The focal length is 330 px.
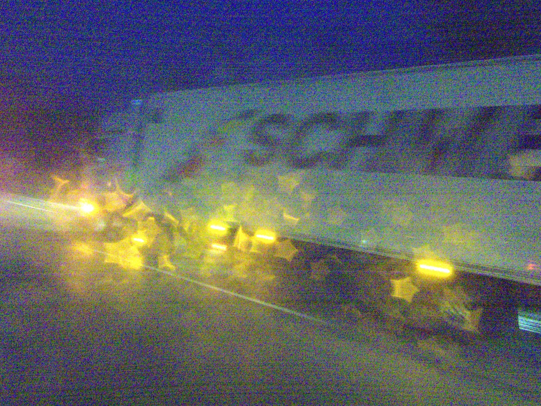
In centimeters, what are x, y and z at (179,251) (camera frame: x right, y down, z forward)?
(-212, 110, 785)

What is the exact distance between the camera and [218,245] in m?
7.56

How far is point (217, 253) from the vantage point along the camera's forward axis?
762 cm

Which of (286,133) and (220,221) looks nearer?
(286,133)

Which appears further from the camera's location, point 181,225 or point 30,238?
point 30,238

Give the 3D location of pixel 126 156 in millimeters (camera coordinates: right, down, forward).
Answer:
(-3988, -1244, 9434)

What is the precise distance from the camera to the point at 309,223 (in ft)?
19.8

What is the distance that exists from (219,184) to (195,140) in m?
1.31

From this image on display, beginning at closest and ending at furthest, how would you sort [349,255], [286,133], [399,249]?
[399,249] < [349,255] < [286,133]

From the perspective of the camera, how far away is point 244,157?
7054 mm

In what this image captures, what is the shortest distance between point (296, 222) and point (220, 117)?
298 cm

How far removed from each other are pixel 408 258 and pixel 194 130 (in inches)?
214

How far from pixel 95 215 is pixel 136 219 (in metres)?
1.79

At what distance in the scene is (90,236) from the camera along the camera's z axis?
33.3 feet

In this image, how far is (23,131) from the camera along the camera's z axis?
213ft

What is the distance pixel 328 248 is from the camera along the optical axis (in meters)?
5.78

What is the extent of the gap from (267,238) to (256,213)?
0.57 meters

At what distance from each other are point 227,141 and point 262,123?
0.97 m

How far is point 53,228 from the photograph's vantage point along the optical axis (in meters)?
11.2

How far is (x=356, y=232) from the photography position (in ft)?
18.3

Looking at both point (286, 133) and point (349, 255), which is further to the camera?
point (286, 133)

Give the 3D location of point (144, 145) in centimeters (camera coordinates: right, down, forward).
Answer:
(-330, -144, 896)

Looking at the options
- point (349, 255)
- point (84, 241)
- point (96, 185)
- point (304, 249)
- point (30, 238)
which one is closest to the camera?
point (349, 255)
